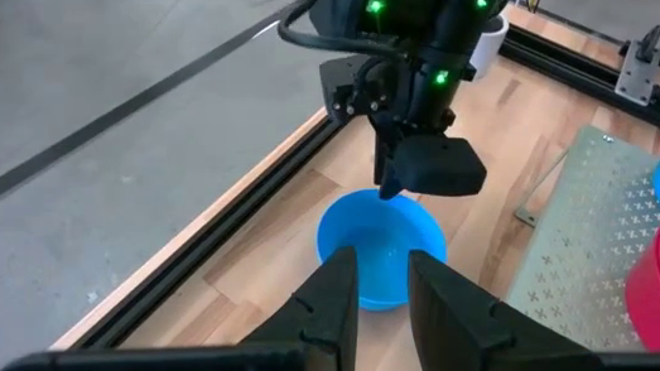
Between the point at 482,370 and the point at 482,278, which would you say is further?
the point at 482,278

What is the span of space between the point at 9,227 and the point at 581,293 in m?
1.617

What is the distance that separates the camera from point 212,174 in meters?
1.548

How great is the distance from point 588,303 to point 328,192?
0.902ft

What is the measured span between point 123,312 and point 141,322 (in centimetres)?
1.8

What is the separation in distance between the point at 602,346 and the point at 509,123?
1.257 ft

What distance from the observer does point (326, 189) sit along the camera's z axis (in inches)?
18.11

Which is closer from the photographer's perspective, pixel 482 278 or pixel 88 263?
pixel 482 278

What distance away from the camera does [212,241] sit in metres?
0.394

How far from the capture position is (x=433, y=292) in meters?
0.080

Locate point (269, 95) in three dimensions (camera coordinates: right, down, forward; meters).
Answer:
(-0.270, -0.405, 1.861)

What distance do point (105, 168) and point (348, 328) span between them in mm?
1676

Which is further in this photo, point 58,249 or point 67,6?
point 67,6

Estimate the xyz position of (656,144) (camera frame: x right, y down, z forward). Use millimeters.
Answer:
(469, -59, 559)

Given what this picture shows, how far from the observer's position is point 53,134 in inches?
63.55

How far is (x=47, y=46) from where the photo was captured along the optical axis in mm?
1939

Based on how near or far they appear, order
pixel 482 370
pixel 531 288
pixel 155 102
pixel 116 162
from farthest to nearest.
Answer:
pixel 155 102 → pixel 116 162 → pixel 531 288 → pixel 482 370

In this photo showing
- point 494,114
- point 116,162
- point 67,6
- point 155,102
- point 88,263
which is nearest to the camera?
point 494,114

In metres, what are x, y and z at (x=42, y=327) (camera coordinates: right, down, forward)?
(-0.801, 0.396, 1.160)

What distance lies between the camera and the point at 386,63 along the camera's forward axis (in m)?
0.309

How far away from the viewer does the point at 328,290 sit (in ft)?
0.258

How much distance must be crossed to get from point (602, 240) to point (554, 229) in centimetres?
3.6

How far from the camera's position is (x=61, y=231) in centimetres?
135.4
